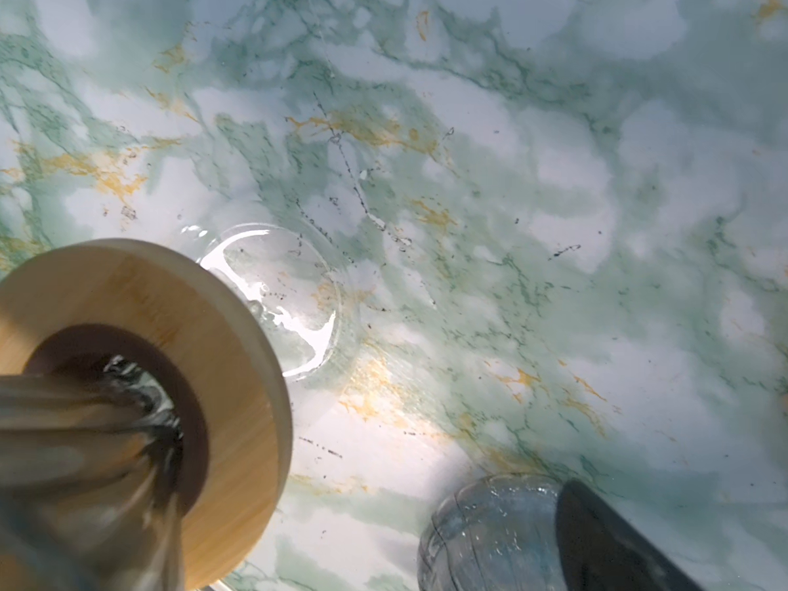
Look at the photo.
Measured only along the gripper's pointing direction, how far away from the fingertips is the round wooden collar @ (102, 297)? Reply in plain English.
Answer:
The remaining forward travel before the fingers are even with the round wooden collar @ (102, 297) is 3.9 cm.
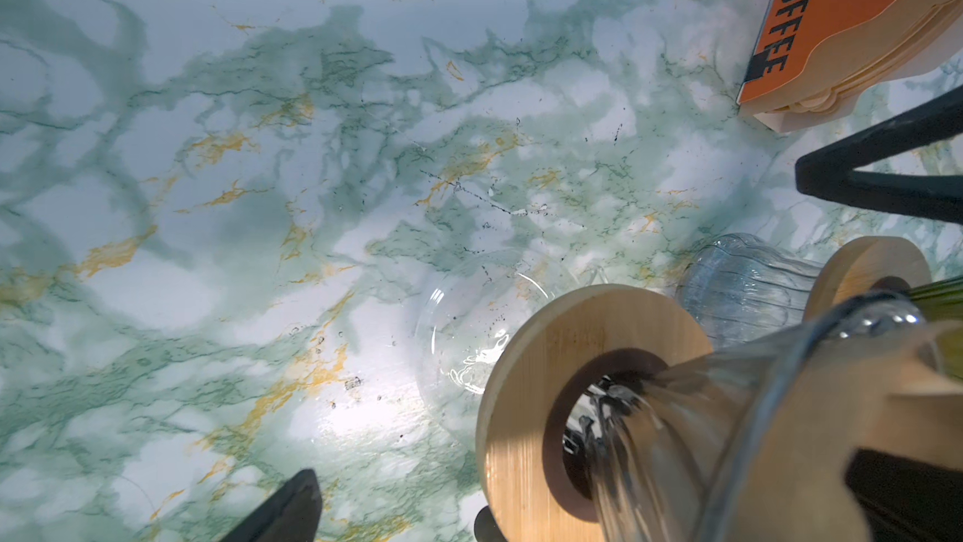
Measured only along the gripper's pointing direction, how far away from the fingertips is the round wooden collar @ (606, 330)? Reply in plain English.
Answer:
The remaining forward travel before the fingers are even with the round wooden collar @ (606, 330) is 4.4 cm.
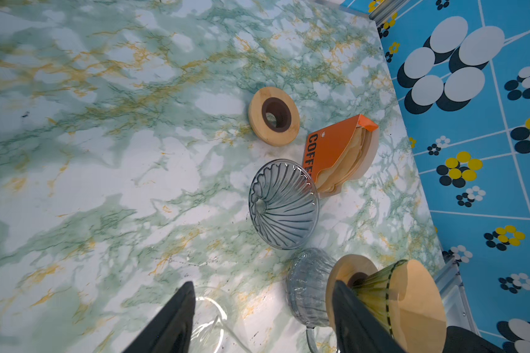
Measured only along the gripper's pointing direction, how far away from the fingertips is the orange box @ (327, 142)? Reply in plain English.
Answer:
The remaining forward travel before the fingers are even with the orange box @ (327, 142) is 28.3 cm.
